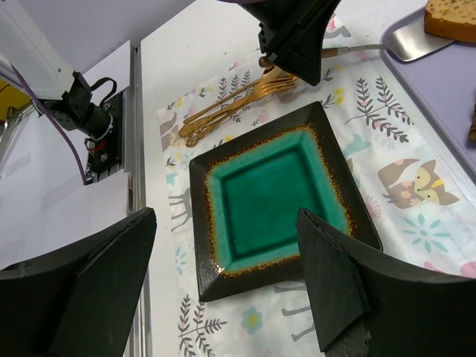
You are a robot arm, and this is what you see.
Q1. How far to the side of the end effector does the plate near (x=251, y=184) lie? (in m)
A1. Approximately 0.023 meters to the right.

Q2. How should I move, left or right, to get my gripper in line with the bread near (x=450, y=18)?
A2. Right for the bread near (x=450, y=18).

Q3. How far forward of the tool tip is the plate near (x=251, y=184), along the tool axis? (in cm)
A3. Roughly 16.2 centimeters ahead of the tips.

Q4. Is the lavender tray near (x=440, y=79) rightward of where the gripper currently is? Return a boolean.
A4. true

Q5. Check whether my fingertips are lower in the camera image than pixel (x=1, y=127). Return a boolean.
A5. True.

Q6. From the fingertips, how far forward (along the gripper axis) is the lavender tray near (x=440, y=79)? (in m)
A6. Roughly 0.218 meters.

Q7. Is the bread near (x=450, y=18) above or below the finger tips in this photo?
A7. The bread near (x=450, y=18) appears above the finger tips in the photo.

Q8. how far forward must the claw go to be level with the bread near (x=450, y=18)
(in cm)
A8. Something like 26.9 centimeters.

